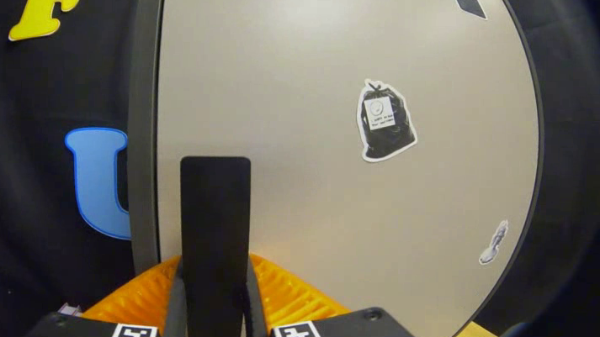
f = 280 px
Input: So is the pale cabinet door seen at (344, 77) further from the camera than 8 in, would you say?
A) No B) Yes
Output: A)
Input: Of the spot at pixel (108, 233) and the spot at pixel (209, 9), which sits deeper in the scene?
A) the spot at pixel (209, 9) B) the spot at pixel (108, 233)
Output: B)
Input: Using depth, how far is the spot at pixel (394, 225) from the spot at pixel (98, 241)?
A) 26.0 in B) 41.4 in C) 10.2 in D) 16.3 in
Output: A)
